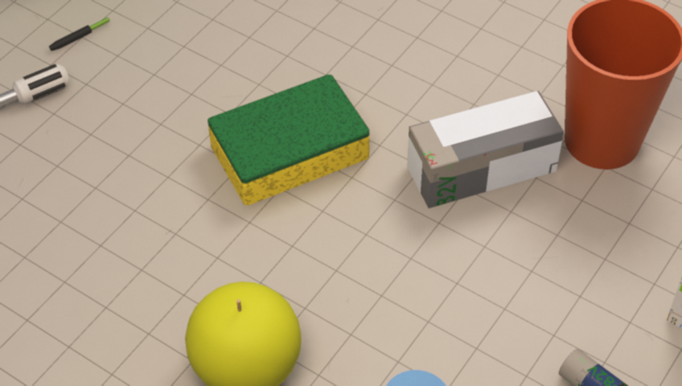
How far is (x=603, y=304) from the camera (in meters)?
0.85

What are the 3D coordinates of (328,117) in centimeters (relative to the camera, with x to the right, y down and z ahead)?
(-0.9, -5.5, 91.7)

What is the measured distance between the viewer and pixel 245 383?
770 millimetres

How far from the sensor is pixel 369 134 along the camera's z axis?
2.994 ft

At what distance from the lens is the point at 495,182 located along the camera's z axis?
90.8 cm

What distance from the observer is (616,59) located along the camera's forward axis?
91.9cm

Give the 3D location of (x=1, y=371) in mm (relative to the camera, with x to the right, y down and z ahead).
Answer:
(-222, 116, 824)

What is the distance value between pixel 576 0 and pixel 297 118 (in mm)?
276

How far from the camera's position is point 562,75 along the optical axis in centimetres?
98.6

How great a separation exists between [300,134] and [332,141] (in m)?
0.02

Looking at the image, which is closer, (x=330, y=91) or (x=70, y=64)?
(x=330, y=91)

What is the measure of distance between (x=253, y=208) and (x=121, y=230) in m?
0.10

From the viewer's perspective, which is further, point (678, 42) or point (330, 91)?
point (330, 91)

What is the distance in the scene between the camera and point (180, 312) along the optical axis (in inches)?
33.51

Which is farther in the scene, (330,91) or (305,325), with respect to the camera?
(330,91)

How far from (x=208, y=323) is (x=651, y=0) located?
491 millimetres

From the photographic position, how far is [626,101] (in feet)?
2.80

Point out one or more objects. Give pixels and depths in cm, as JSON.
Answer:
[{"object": "cup", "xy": [611, 100], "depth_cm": 85.7}, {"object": "screwdriver", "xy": [36, 85], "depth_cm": 95.9}]
